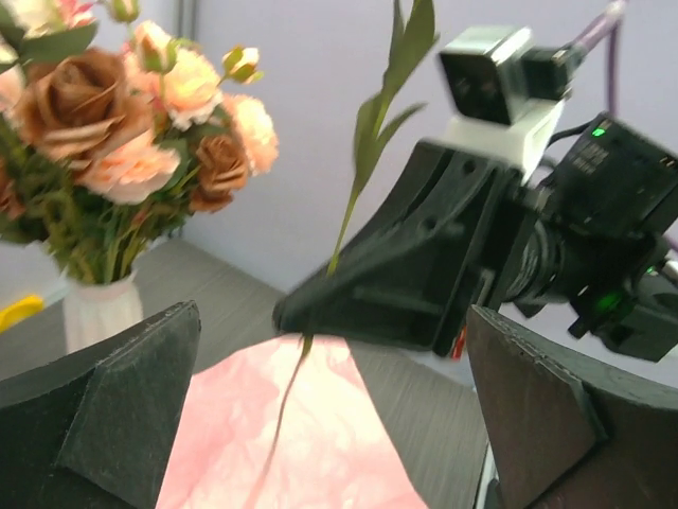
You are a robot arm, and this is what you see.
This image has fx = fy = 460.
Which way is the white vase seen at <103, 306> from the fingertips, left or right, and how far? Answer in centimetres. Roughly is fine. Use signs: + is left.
24
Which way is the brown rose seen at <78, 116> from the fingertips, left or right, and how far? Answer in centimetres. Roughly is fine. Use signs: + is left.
11
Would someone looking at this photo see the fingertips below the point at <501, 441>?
no
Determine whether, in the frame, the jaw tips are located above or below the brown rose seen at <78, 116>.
below
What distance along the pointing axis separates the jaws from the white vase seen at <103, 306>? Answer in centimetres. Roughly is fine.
18
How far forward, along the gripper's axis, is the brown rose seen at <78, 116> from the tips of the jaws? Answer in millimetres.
99
